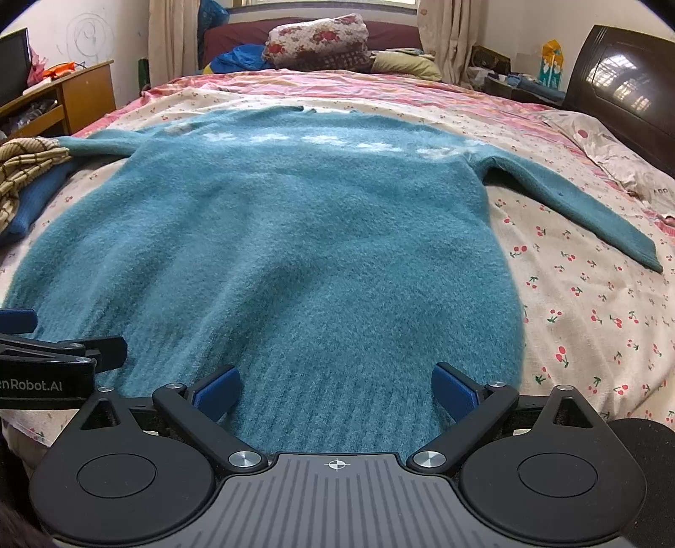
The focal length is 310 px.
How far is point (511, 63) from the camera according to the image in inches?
58.14

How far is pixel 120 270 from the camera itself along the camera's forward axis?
19.1cm

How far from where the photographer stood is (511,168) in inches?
11.96

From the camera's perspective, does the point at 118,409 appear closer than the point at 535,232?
Yes

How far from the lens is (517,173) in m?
0.30

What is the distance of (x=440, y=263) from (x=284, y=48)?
5.794 ft

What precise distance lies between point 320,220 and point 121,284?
0.512ft

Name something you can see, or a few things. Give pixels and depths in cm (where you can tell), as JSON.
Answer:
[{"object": "dark headboard", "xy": [624, 80]}, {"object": "cherry-print sheet", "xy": [591, 304], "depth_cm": 22.0}]

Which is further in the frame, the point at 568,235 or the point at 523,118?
the point at 523,118

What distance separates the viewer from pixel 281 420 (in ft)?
0.46

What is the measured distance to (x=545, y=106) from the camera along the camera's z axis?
3.345ft

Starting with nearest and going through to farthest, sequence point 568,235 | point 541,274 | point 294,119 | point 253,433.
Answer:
1. point 253,433
2. point 541,274
3. point 568,235
4. point 294,119

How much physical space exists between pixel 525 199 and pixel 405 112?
349 mm

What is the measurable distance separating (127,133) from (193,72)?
2069mm

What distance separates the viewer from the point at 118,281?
7.25 inches

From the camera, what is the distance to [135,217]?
0.24m

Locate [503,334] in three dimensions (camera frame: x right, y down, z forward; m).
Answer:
(0.098, 0.025, 0.167)

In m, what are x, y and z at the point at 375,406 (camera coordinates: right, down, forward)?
(0.018, 0.056, 0.147)
